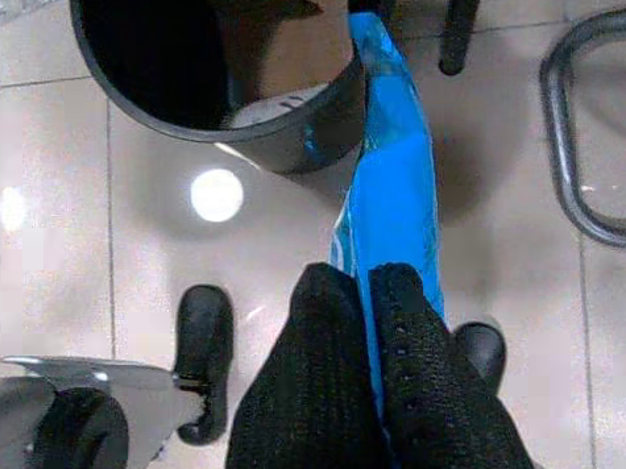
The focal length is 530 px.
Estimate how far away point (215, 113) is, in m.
0.58
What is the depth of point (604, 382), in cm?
58.5
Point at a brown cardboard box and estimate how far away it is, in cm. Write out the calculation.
Pixel: (284, 28)
Endpoints: (225, 45), (347, 13)
Size in the image = √((347 − 225)² + (45 − 13)²) = 126 px
Actual size ≈ 14.4 cm
Depth = focal length × actual size / size in the image = 530 × 14.4 / 126 = 60.6 cm
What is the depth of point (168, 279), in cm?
66.5
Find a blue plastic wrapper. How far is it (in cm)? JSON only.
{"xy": [401, 177], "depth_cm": 12.0}
